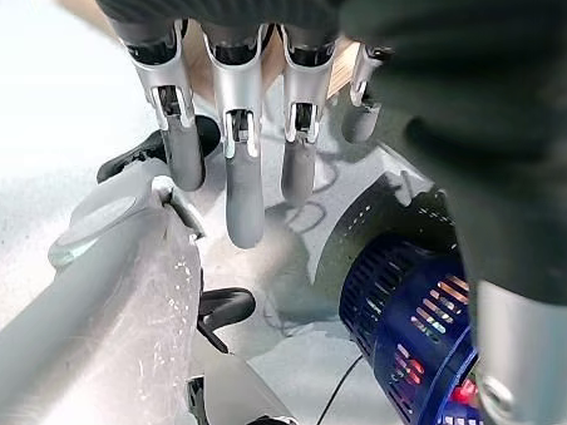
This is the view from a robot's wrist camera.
### Which is the more faraway one, the spot at pixel 506,54 or the spot at pixel 388,346?
[A] the spot at pixel 388,346 [B] the spot at pixel 506,54
A

### For the log: distance between the spot at pixel 555,411 and the spot at pixel 201,173?
[A] 27.6 centimetres [B] 3.4 centimetres [C] 6.8 centimetres [D] 13.7 centimetres
D

### Is the spot at pixel 254,144 less than 36 centimetres out from the lens?
[A] Yes [B] No
A

### Work out how far the spot at pixel 555,411 is from the camera's viewpoint.
[A] 7.6 centimetres [B] 4.1 centimetres
A

### Estimate how far the spot at pixel 400,334 lies from the spot at pixel 388,346 in the physical scene.
[A] 3.4 centimetres [B] 2.0 centimetres [C] 0.7 centimetres [D] 1.1 centimetres
A

### Let me know how far beyond the spot at pixel 74,331 the spot at pixel 400,334 sits along the viewing direction.
[A] 43.6 centimetres [B] 20.7 centimetres
A

